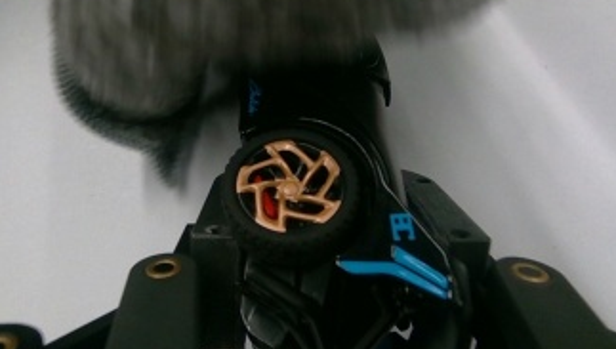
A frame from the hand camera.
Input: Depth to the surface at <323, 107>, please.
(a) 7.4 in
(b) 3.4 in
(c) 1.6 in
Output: b
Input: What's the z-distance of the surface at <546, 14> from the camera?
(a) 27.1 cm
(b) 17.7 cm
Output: b
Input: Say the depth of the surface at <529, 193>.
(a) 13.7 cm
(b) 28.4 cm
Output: a
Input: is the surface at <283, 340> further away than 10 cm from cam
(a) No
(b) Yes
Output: a
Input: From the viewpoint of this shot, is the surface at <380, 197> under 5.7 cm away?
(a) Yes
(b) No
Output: b
